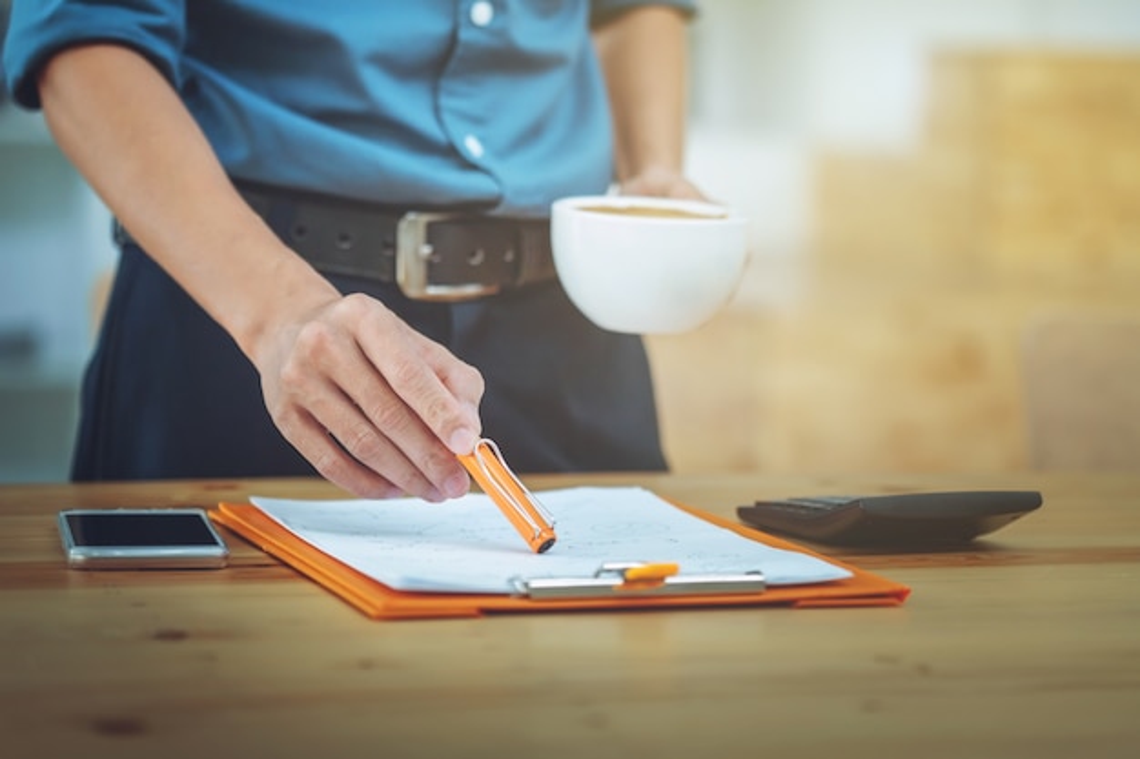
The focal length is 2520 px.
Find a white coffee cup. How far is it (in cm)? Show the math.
Location: (647, 261)
Edge pixels: (554, 252), (743, 268)
Size in pixels = √((743 - 554)² + (268 - 252)²) = 190 px
Real size ≈ 10.7 cm
Distance from the camera = focal length · real size / size in pixels = 2520 · 10.7 / 190 = 141.9 cm
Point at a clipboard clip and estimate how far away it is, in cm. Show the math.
Location: (636, 583)
Edge pixels: (512, 586), (763, 579)
Size in pixels = √((763 - 512)² + (586 - 579)²) = 251 px
Real size ≈ 11.1 cm
Distance from the camera = focal length · real size / size in pixels = 2520 · 11.1 / 251 = 111.4 cm
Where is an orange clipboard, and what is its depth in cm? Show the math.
Location: (478, 607)
Edge pixels: (210, 514), (904, 596)
Size in pixels = √((904 - 210)² + (596 - 514)²) = 699 px
Real size ≈ 31.3 cm
Distance from the camera = focal length · real size / size in pixels = 2520 · 31.3 / 699 = 112.8 cm
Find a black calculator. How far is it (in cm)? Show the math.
Location: (893, 516)
Edge pixels: (743, 519), (1038, 505)
Size in pixels = √((1038 - 743)² + (519 - 505)²) = 295 px
Real size ≈ 14.8 cm
Distance from the camera = focal length · real size / size in pixels = 2520 · 14.8 / 295 = 126.4 cm
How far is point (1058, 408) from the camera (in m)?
1.94
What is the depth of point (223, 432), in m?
1.58
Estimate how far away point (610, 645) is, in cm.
104.7
